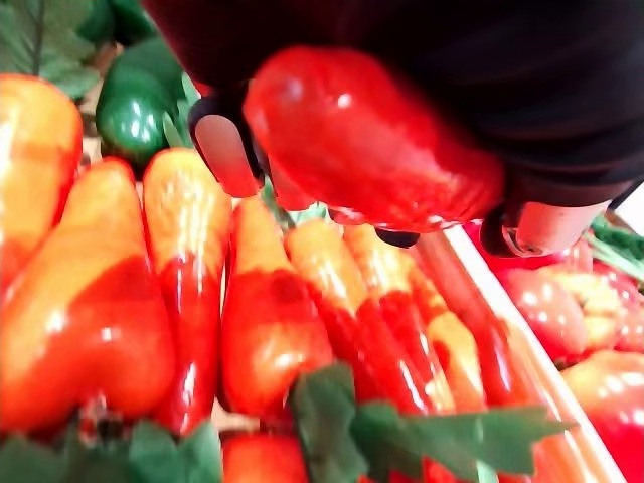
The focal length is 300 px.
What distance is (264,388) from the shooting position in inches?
3.83

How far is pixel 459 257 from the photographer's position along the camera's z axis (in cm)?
20.1

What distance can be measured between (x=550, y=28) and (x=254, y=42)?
0.046 m

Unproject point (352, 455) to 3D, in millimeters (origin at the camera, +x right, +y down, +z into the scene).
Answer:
(7, 60, 90)

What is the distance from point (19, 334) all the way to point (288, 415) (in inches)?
2.97

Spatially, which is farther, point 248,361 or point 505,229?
point 248,361

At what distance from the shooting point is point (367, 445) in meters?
0.091

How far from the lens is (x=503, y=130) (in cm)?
5.1

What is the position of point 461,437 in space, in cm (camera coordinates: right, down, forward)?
(3.8, 5.4, 8.9)

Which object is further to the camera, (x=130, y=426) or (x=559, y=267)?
(x=559, y=267)

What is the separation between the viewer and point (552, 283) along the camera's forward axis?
215mm

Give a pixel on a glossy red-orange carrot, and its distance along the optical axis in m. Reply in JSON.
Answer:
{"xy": [372, 137], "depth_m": 0.049}

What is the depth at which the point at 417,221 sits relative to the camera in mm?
62

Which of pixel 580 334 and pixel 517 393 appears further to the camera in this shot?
pixel 580 334

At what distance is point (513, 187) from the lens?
63mm

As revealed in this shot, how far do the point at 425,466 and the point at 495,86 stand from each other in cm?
9.5

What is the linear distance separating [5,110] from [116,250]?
7.0 cm

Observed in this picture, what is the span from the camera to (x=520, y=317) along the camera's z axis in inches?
7.16
